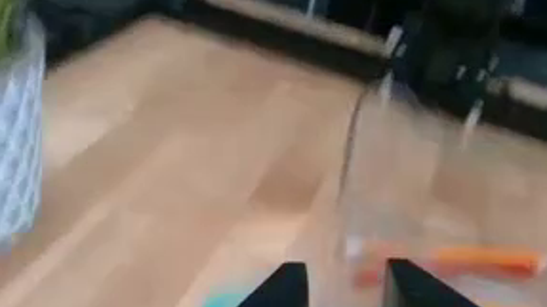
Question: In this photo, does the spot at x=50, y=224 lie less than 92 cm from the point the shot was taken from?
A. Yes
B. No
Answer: A

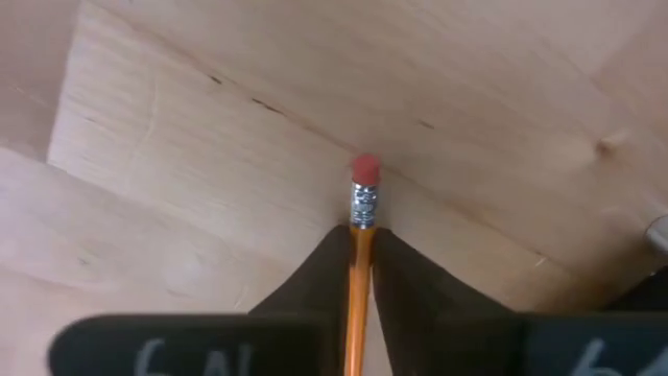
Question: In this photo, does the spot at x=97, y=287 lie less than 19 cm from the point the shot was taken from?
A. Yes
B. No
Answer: A

